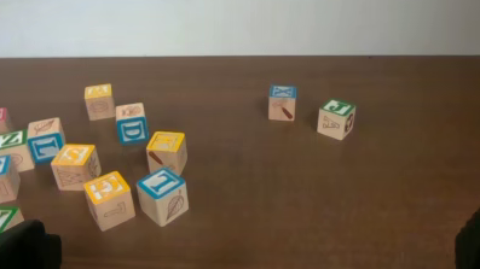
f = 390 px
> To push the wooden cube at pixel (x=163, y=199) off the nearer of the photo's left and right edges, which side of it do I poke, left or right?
Right
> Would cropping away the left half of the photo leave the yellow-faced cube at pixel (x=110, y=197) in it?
No
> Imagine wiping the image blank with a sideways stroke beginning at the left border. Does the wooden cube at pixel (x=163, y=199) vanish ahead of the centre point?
Yes
